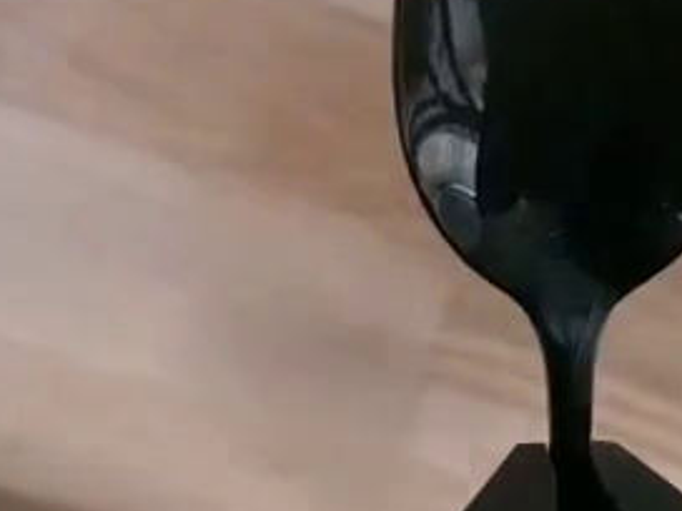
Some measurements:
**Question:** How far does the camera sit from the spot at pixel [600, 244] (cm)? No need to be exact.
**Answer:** 9 cm

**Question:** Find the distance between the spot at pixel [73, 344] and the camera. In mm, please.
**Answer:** 169 mm

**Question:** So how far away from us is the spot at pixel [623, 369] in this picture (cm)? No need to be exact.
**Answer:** 15 cm

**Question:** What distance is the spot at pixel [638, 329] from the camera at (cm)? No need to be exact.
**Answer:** 15 cm

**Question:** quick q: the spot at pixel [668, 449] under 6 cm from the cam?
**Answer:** No

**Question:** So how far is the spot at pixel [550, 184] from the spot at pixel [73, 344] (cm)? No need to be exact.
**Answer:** 11 cm

